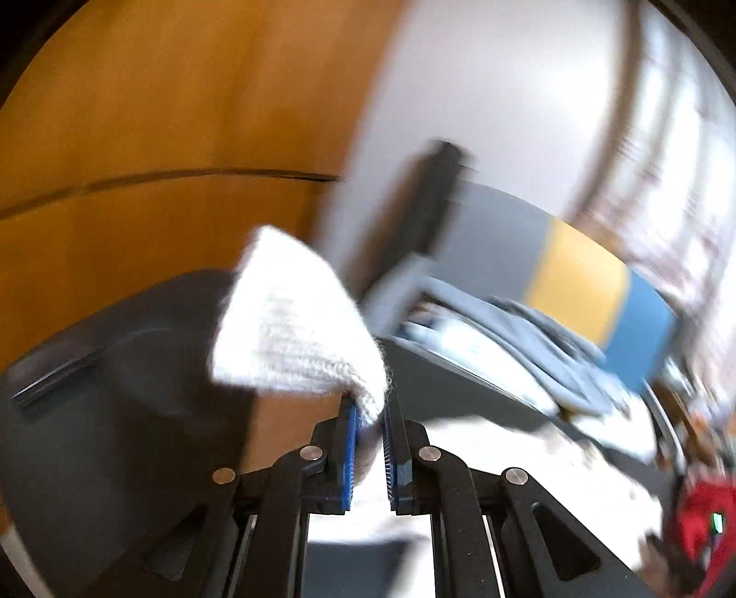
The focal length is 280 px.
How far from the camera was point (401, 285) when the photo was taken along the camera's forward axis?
27.70 inches

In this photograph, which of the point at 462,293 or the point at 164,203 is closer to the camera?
the point at 164,203

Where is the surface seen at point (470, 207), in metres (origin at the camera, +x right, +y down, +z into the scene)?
(0.376, -0.415, 0.917)

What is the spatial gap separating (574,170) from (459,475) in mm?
1356

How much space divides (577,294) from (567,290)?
1.79 inches

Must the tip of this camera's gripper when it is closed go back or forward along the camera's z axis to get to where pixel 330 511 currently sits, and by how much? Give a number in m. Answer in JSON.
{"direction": "back", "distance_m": 0.066}

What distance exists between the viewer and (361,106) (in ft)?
3.21

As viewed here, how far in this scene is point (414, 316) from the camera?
769mm

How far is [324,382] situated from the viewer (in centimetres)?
11.9

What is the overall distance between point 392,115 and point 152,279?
3.849 feet

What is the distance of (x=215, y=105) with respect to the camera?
436 millimetres

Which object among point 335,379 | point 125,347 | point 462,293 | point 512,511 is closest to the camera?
point 512,511

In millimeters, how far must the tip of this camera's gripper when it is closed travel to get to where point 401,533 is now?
164

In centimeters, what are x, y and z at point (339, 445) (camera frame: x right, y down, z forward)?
(-0.8, 3.8, 8.1)

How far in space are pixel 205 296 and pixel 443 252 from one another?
0.80 m

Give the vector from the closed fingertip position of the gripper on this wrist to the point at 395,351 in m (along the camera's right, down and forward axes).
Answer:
(0.045, 0.010, 0.301)

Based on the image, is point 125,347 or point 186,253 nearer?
point 125,347

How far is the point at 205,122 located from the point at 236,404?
609mm

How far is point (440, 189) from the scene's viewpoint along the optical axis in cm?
98.6

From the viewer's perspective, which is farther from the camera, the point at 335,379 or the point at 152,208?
the point at 152,208

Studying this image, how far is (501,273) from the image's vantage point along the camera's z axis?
906 millimetres

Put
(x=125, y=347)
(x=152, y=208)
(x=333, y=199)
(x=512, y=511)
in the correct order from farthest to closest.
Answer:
(x=333, y=199) → (x=152, y=208) → (x=125, y=347) → (x=512, y=511)

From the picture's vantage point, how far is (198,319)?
35.2cm

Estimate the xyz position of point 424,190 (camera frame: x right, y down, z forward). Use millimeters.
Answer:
(229, -514, 1011)

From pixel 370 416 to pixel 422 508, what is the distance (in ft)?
0.16

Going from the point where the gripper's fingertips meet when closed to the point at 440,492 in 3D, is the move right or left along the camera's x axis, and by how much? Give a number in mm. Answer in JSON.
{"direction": "right", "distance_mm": 19}

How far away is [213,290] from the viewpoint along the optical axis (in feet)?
1.39
